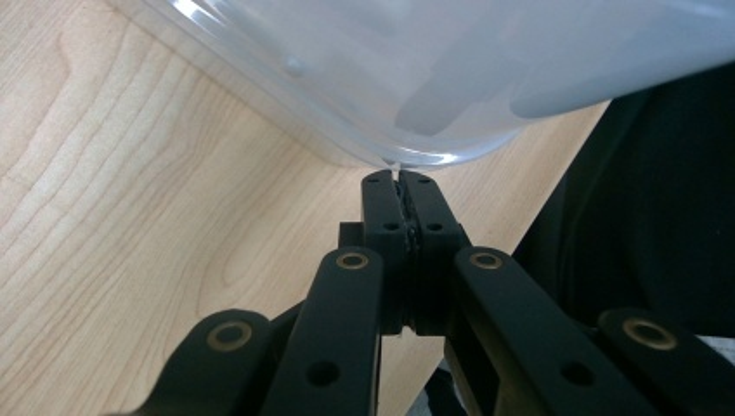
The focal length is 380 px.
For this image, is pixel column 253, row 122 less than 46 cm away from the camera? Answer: yes
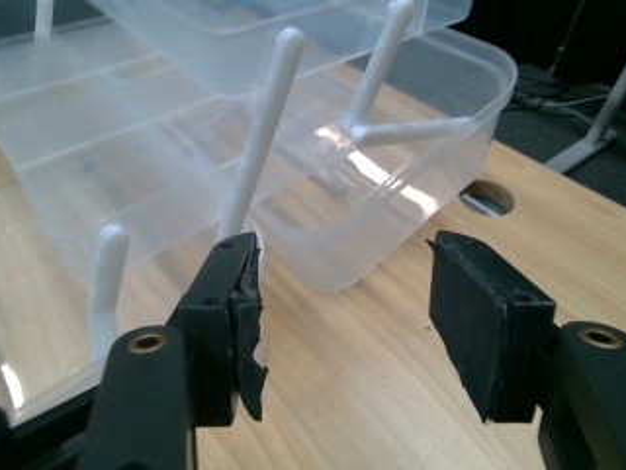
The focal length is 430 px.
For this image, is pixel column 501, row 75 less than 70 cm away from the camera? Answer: yes
